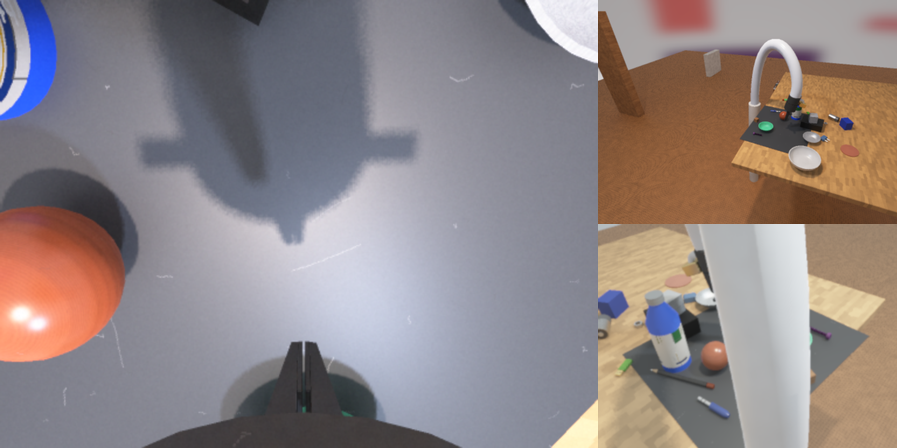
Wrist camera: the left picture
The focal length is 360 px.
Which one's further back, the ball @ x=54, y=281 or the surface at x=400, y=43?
surface at x=400, y=43

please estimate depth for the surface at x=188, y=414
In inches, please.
7.9

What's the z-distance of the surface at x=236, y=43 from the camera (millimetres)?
134

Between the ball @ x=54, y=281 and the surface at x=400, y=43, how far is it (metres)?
0.147

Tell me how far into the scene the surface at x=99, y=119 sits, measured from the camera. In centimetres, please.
14.2

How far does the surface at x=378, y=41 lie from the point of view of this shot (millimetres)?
136

